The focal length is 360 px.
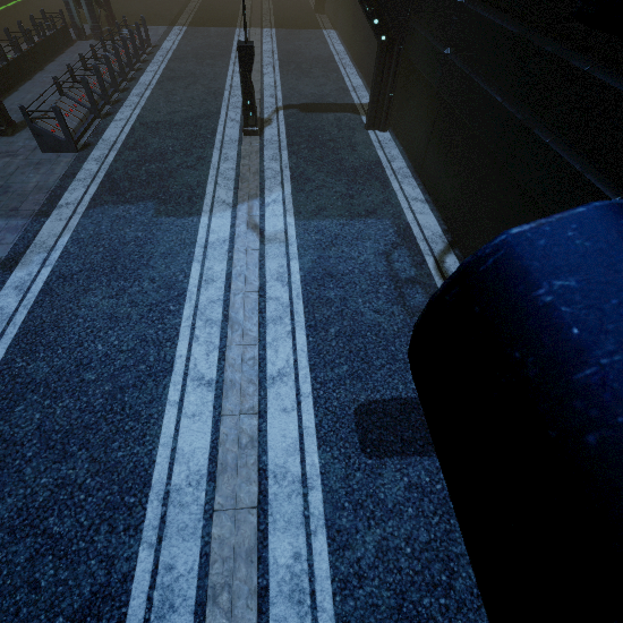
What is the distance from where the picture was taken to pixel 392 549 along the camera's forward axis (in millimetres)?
4569

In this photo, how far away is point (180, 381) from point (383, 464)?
10.9 feet

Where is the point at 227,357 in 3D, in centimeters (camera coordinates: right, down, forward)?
(-143, 75, 612)

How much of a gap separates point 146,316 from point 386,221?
5.82 m

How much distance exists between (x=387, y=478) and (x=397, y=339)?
7.79 feet

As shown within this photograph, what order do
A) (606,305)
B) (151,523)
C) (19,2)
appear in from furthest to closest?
(19,2) → (151,523) → (606,305)

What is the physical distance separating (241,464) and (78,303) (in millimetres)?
4423

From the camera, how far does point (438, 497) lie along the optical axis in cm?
496

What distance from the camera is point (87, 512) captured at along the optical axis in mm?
4623

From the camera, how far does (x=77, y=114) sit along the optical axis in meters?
11.0

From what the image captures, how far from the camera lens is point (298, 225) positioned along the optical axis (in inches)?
336

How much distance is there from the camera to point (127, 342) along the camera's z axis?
623 cm

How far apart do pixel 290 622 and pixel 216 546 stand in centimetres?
112

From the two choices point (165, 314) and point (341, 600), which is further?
point (165, 314)

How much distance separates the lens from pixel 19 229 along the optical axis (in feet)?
26.1

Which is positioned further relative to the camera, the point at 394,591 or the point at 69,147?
the point at 69,147

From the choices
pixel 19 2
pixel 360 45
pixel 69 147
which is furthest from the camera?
pixel 19 2

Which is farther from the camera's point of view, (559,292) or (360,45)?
(360,45)

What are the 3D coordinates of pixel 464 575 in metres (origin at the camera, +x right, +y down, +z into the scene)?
(1.79, 3.08, 4.45)

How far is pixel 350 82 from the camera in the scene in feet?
49.5

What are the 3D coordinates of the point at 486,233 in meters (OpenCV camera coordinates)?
(3.45, -1.55, 7.16)

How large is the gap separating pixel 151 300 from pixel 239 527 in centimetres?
424

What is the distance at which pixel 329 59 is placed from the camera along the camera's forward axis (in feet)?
55.8
